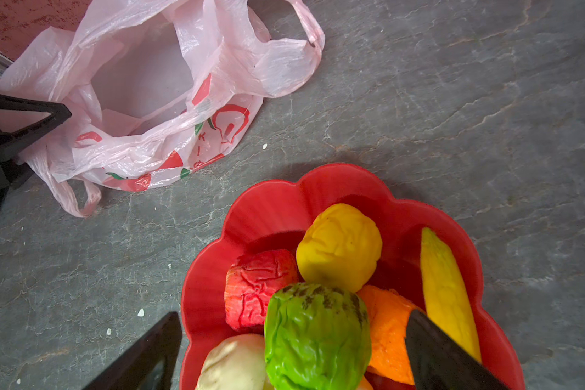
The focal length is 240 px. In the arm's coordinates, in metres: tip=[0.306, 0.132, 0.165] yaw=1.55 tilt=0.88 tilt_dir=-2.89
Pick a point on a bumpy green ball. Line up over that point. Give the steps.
Bumpy green ball: at (318, 345)
Where the gripper would land: (309, 316)
Error right in the image ~ 0.004 m
Error up in the image ~ -0.012 m
Image right, in the arm's axes = (cos(yaw), sin(yaw)) = (cos(1.55), sin(1.55)) = (0.021, 1.000)
Image up, in the arm's axes = (-sin(yaw), cos(yaw)) = (-1.000, 0.021)
Move = error right * image right + error up * image up = 0.004 * (0.021, 1.000) + (-0.012) * (-1.000, 0.021) = (0.012, 0.004) m
Goal = tip + move = (0.306, 0.132) + (0.012, 0.004) = (0.318, 0.136) m
Length of the move = sqrt(0.012**2 + 0.004**2) = 0.013 m
Lined up already (within 0.02 m)? 0.013 < 0.02, so yes
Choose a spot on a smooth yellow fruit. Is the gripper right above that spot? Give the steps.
Smooth yellow fruit: at (339, 247)
Where the gripper would land: (309, 316)
Error right in the image ~ 0.015 m
Error up in the image ~ 0.040 m
Image right, in the arm's axes = (cos(yaw), sin(yaw)) = (cos(1.55), sin(1.55)) = (0.021, 1.000)
Image up, in the arm's axes = (-sin(yaw), cos(yaw)) = (-1.000, 0.021)
Move = error right * image right + error up * image up = 0.015 * (0.021, 1.000) + 0.040 * (-1.000, 0.021) = (-0.040, 0.016) m
Goal = tip + move = (0.306, 0.132) + (-0.040, 0.016) = (0.266, 0.148) m
Length of the move = sqrt((-0.040)**2 + 0.016**2) = 0.043 m
Lined up (within 0.02 m)? 0.043 >= 0.02, so no
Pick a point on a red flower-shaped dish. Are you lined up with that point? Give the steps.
Red flower-shaped dish: at (271, 215)
Where the gripper would land: (309, 316)
Error right in the image ~ -0.055 m
Error up in the image ~ 0.080 m
Image right, in the arm's axes = (cos(yaw), sin(yaw)) = (cos(1.55), sin(1.55)) = (0.021, 1.000)
Image up, in the arm's axes = (-sin(yaw), cos(yaw)) = (-1.000, 0.021)
Move = error right * image right + error up * image up = -0.055 * (0.021, 1.000) + 0.080 * (-1.000, 0.021) = (-0.081, -0.053) m
Goal = tip + move = (0.306, 0.132) + (-0.081, -0.053) = (0.225, 0.079) m
Length of the move = sqrt((-0.081)**2 + (-0.053)**2) = 0.097 m
Lined up (within 0.02 m)? 0.097 >= 0.02, so no
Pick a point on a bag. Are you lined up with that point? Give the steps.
Bag: at (162, 103)
Where the gripper would land: (309, 316)
Error right in the image ~ -0.254 m
Error up in the image ~ 0.276 m
Image right, in the arm's axes = (cos(yaw), sin(yaw)) = (cos(1.55), sin(1.55)) = (0.021, 1.000)
Image up, in the arm's axes = (-sin(yaw), cos(yaw)) = (-1.000, 0.021)
Move = error right * image right + error up * image up = -0.254 * (0.021, 1.000) + 0.276 * (-1.000, 0.021) = (-0.281, -0.248) m
Goal = tip + move = (0.306, 0.132) + (-0.281, -0.248) = (0.025, -0.116) m
Length of the move = sqrt((-0.281)**2 + (-0.248)**2) = 0.375 m
Lined up (within 0.02 m)? 0.375 >= 0.02, so no
